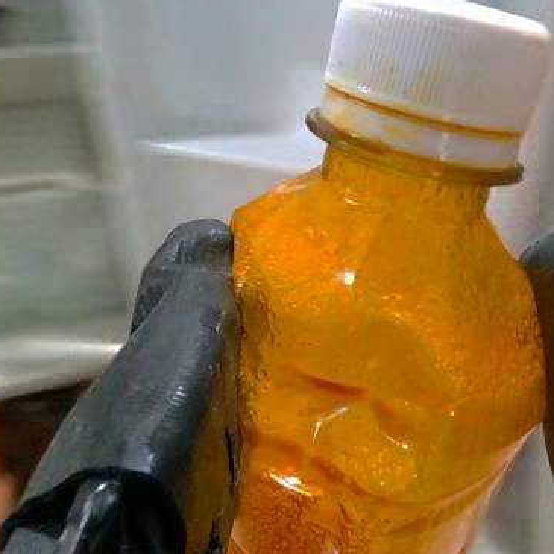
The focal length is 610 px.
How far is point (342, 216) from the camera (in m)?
0.081
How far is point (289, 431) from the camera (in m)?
0.081
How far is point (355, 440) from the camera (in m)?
0.079
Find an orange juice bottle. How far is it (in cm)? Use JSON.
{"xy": [383, 372], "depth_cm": 7.7}
